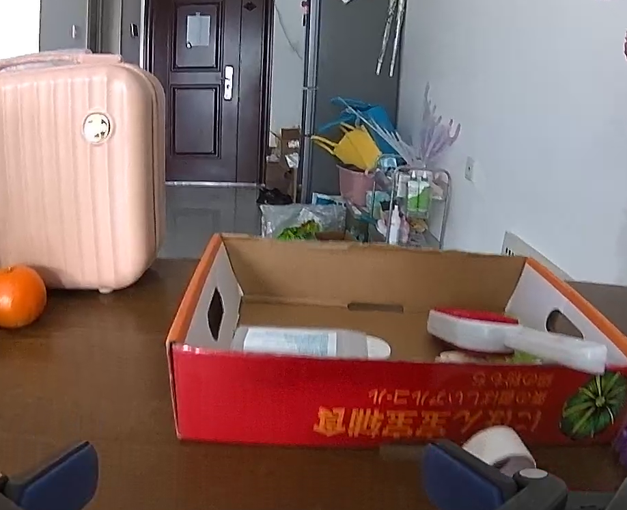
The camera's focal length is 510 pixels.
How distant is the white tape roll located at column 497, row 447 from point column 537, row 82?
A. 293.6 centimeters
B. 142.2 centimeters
B
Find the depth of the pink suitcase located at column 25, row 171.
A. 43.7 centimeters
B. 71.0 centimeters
A
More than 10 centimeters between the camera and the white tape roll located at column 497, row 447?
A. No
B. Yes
B
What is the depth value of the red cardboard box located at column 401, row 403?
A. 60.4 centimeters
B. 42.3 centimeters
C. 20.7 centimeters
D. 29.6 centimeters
D
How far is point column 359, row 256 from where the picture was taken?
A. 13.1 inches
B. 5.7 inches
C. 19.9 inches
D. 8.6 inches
C
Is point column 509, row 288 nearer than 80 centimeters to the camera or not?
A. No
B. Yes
B
